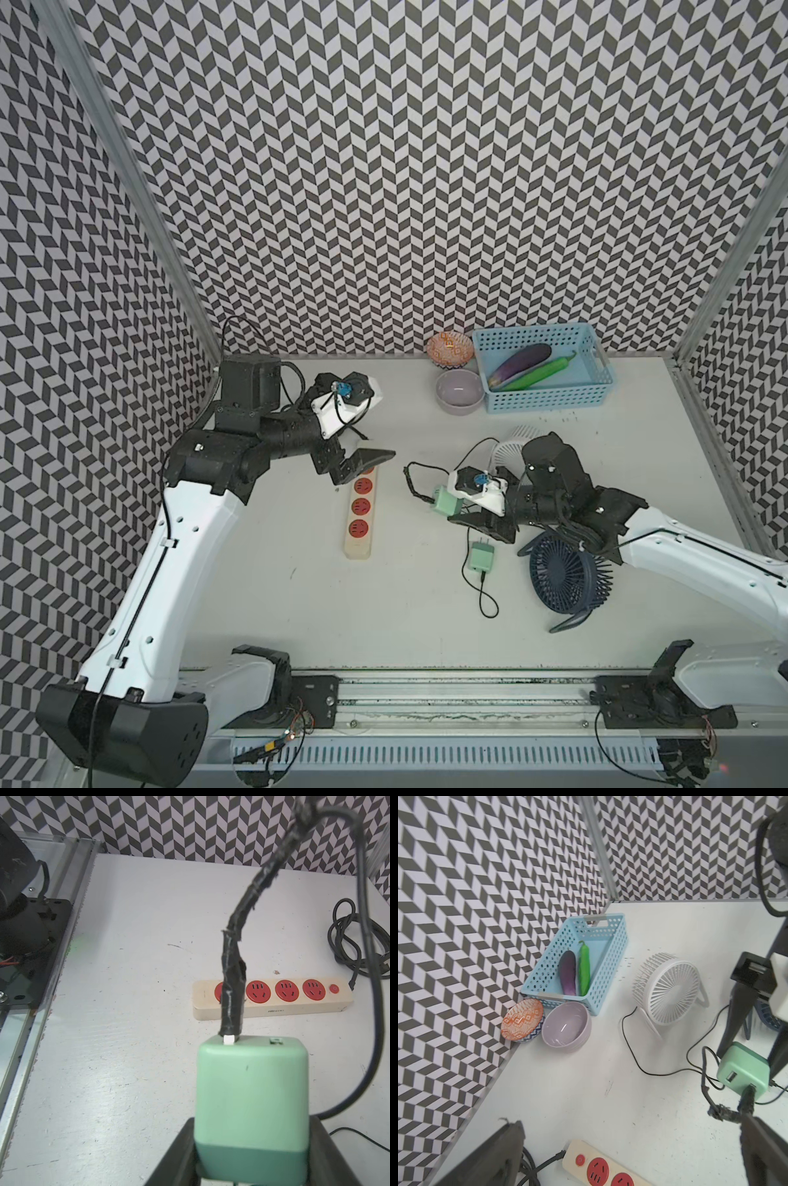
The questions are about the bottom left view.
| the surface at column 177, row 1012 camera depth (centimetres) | 31.4 |
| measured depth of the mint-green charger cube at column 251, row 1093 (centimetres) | 6.9 |
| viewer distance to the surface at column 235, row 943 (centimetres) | 8.2 |
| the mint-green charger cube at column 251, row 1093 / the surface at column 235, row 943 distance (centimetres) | 5.0 |
